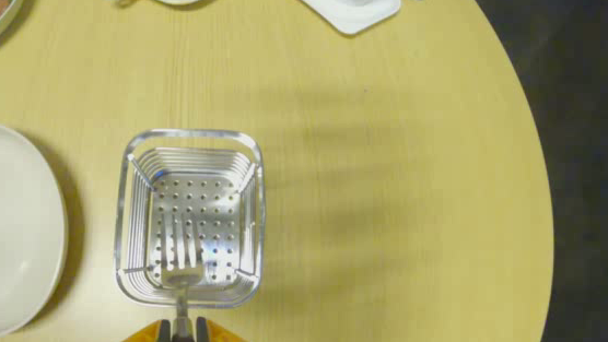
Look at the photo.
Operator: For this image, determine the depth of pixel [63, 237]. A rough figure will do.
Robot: Roughly 0.22 metres from the viewpoint.
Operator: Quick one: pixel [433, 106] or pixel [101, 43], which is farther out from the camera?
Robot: Pixel [433, 106] sits farther back.
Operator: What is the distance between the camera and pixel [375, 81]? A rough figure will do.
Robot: The depth is 0.37 metres.
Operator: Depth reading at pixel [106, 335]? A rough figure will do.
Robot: 0.23 metres or so.
